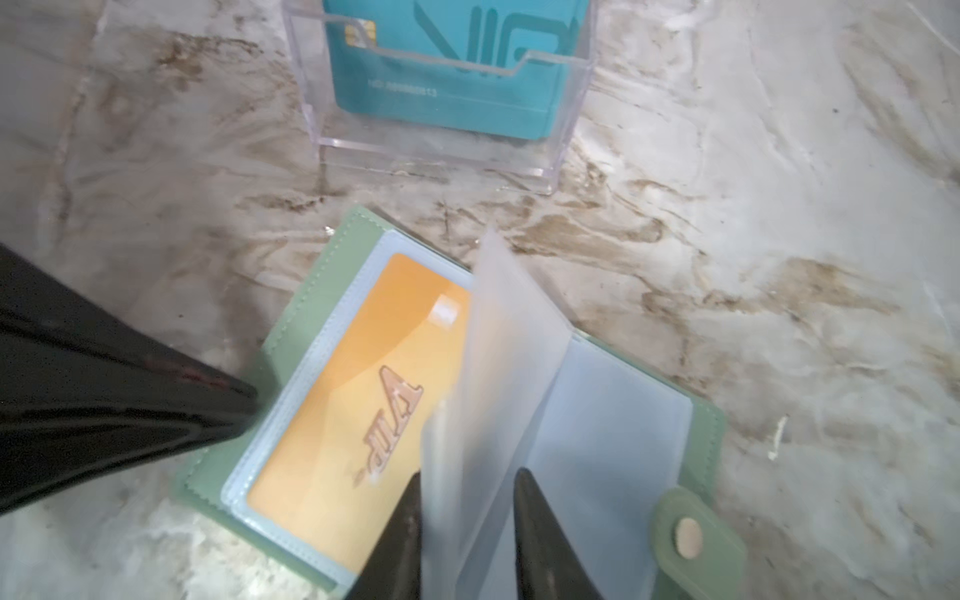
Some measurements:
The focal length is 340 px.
Depth to the sleeved tan-gold card, please. Tell me briefly.

10.0 centimetres from the camera.

Find the true width of the sleeved tan-gold card. Tell me briefly.

3.8 centimetres wide.

